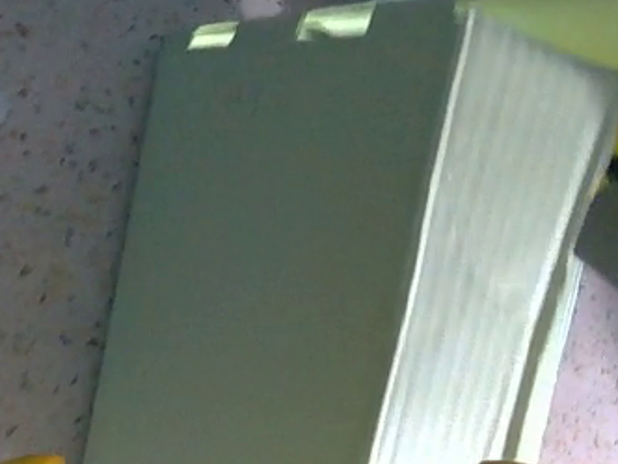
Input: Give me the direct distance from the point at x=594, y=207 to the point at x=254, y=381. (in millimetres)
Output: 78 millimeters
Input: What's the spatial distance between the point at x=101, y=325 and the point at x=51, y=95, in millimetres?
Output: 61 millimeters
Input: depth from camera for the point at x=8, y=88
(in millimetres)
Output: 170 millimeters
